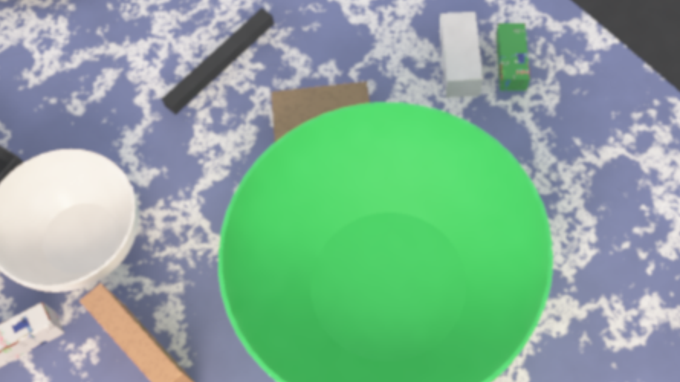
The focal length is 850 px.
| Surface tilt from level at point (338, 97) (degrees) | 0 |
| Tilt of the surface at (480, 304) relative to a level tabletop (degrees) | 35 |
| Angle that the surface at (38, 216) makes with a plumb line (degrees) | 46 |
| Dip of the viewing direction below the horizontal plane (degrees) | 66 |
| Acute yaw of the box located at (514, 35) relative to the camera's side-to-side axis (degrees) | 89 |
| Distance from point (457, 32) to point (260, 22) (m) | 0.18 |
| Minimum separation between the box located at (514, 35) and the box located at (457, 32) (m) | 0.02 |
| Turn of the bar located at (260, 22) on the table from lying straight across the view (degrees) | 48 |
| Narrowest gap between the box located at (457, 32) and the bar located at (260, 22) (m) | 0.15 |
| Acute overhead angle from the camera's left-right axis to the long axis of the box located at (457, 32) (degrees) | 88 |
